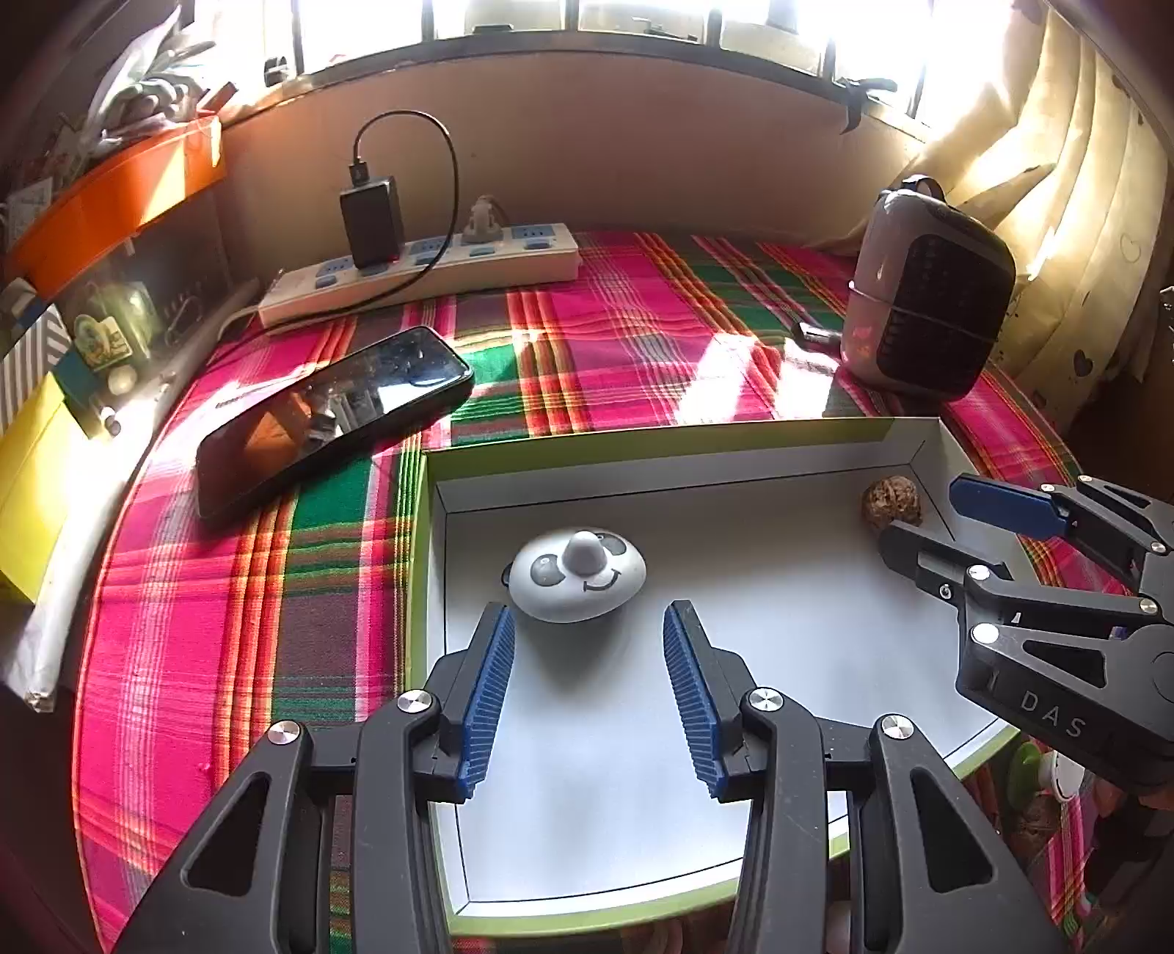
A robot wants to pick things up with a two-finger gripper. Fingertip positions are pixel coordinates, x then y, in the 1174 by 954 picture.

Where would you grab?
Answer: [[576, 666], [580, 520]]

